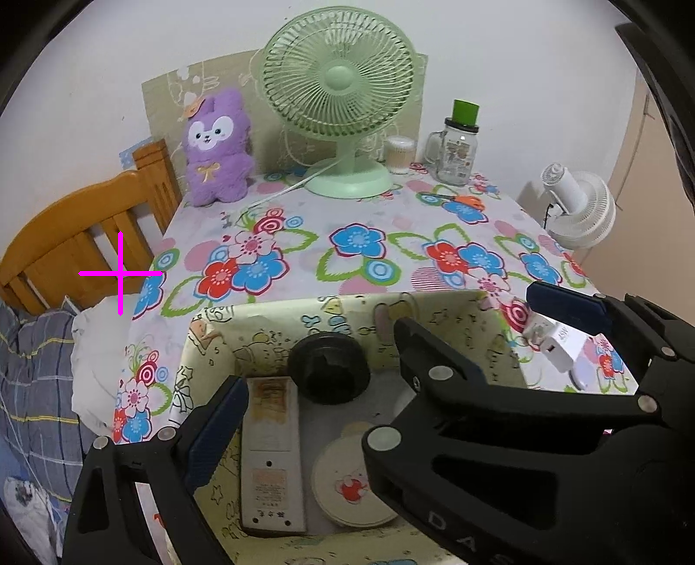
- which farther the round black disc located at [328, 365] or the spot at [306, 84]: spot at [306, 84]
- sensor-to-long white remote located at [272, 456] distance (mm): 159
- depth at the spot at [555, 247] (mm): 385
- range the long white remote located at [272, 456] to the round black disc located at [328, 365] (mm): 79
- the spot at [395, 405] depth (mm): 205
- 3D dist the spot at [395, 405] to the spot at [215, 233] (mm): 357
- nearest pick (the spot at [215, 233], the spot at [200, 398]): spot at [200, 398]
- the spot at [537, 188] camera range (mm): 720
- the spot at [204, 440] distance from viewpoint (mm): 71
